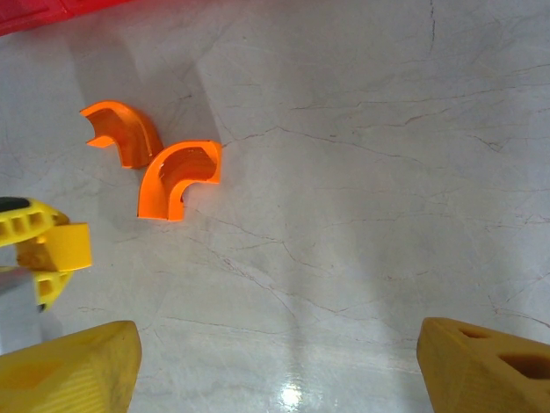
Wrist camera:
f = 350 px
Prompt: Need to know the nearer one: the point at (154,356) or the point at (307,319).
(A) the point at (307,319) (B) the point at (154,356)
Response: A

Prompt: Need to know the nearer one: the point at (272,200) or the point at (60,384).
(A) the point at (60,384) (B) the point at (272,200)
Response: A

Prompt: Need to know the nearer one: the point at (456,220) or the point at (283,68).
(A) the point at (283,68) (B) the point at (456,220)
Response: B

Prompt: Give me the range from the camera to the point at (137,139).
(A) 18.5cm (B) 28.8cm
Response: B

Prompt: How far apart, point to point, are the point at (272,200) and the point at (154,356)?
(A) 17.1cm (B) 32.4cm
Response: A

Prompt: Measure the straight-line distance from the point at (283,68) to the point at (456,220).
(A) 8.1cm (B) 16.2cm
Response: B

